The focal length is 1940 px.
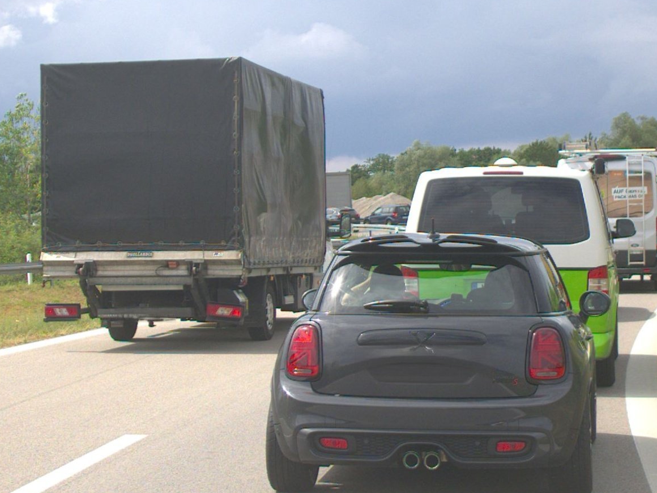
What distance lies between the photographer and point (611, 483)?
11.2 m

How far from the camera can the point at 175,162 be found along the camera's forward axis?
21.0 meters

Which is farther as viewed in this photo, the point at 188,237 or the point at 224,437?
the point at 188,237

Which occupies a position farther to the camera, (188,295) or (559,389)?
(188,295)

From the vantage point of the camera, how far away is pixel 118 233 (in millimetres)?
21142

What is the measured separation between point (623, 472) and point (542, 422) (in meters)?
2.04

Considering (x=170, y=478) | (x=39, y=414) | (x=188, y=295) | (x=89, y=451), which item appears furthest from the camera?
(x=188, y=295)

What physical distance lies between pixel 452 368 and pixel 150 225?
37.3 ft

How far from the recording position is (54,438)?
44.1ft

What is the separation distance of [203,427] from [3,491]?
340cm

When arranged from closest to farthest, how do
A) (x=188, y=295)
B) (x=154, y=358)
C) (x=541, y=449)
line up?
1. (x=541, y=449)
2. (x=154, y=358)
3. (x=188, y=295)

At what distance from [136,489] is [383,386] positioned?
1719mm

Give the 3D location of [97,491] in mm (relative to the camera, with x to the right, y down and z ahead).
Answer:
(-1283, 1347, 10774)

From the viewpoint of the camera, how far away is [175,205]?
21019 millimetres

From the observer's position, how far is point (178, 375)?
1850 centimetres

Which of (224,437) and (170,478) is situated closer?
(170,478)

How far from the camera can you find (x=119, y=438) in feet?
43.8

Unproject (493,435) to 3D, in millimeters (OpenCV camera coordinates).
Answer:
(831, 949, 9817)

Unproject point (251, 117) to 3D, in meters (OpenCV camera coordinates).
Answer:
(-0.83, -1.38, 20.96)

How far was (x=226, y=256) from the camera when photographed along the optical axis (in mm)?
20910

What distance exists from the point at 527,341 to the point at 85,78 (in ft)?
40.2

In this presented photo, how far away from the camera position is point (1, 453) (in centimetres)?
1244

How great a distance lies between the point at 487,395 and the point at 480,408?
0.08m
